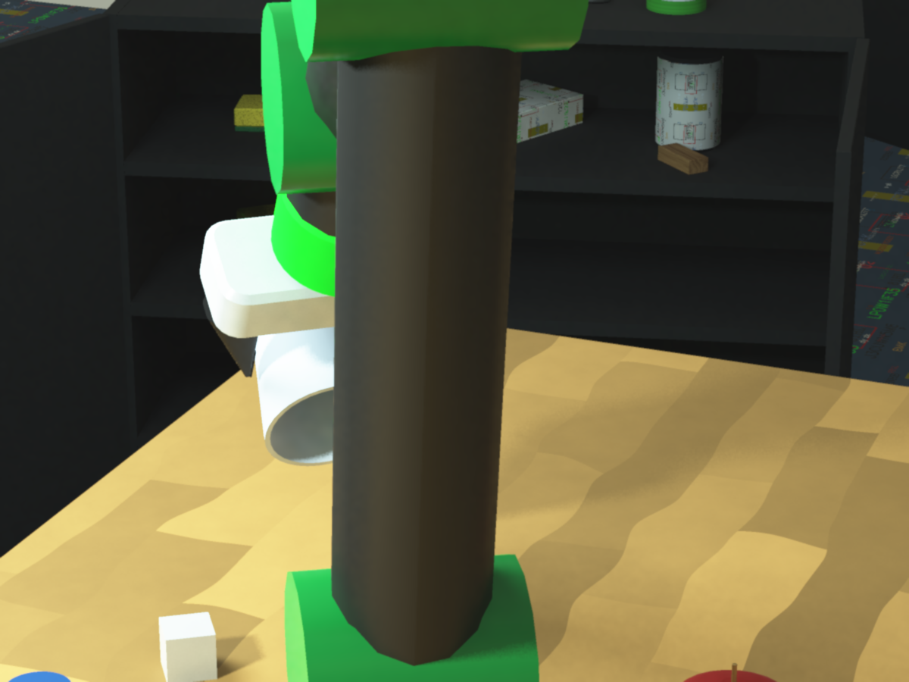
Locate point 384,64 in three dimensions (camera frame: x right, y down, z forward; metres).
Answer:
(-0.026, -0.103, 1.001)

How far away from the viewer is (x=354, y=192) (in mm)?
1041

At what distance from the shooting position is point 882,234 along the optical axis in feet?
16.053

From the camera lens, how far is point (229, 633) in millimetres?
1481

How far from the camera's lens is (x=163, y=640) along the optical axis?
1429 mm

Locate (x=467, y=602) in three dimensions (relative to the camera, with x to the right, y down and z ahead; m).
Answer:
(0.006, 0.111, 1.148)

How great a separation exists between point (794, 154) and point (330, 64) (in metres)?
1.947

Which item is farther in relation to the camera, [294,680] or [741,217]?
[741,217]

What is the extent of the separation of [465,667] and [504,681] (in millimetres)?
18

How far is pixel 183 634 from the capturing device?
1.423m

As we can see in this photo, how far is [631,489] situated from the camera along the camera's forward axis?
165.6 cm

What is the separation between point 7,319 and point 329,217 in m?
1.655

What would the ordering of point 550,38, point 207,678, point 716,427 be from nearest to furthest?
point 550,38
point 207,678
point 716,427

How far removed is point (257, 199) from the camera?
3.317 metres

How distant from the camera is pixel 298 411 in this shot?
4.946ft

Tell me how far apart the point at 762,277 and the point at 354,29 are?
222.2 cm
